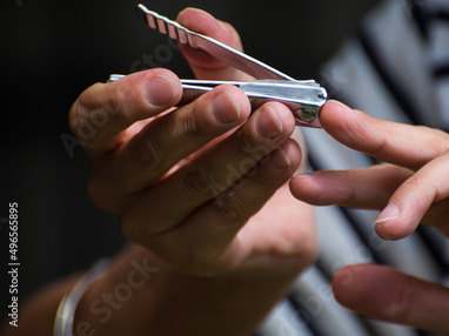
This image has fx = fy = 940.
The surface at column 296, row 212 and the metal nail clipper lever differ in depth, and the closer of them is the metal nail clipper lever.
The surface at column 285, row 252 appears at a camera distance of 445mm.
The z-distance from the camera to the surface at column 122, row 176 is 368mm.
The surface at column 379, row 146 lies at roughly 357mm from the camera.
